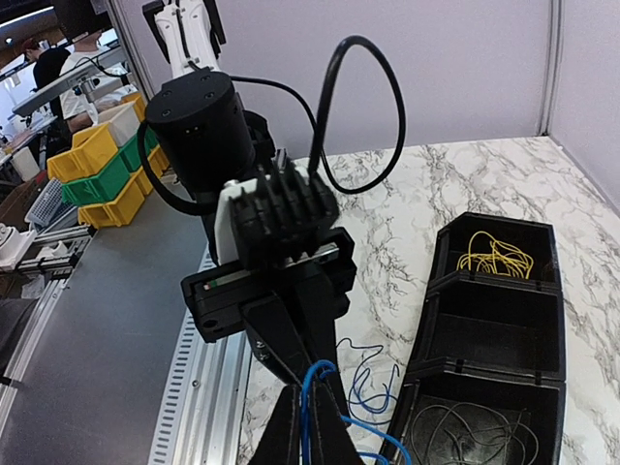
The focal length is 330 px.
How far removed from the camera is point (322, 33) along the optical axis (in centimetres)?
65.4

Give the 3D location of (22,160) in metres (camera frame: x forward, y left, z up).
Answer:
(2.195, 2.470, 0.614)

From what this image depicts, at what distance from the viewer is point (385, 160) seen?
73.1 cm

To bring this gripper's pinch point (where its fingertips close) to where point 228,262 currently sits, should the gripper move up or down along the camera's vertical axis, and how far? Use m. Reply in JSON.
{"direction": "up", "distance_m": 0.034}

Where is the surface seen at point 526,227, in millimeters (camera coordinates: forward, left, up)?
(408, -324, 4)

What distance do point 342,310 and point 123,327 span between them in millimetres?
472

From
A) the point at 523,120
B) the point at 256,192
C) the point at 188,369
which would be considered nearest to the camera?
the point at 256,192

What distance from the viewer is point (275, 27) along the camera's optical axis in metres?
0.649

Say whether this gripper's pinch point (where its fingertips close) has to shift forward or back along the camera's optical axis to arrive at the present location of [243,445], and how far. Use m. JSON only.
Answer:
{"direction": "back", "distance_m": 0.032}

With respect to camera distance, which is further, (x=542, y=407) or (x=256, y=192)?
(x=542, y=407)

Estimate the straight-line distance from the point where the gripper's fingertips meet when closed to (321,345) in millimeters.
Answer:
65

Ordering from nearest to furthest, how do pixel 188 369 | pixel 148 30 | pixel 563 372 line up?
pixel 563 372 → pixel 188 369 → pixel 148 30

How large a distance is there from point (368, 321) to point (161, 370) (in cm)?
31.8

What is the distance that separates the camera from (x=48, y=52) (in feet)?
7.880

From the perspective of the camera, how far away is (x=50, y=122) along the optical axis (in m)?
2.580

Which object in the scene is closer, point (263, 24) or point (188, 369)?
point (188, 369)

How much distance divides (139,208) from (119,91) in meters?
0.374

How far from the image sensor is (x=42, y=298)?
2.036 feet

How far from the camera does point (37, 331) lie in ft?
1.790

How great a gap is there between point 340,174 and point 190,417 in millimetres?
555

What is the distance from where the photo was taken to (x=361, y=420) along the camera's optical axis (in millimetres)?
70

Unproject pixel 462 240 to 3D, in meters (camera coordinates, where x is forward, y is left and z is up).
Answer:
(0.468, -0.243, -0.016)

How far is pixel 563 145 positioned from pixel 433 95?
37.2 centimetres

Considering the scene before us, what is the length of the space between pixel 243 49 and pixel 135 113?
330 mm

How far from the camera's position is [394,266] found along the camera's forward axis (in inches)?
19.95

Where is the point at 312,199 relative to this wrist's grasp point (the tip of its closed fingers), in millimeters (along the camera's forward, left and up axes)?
(15, -2, 62)
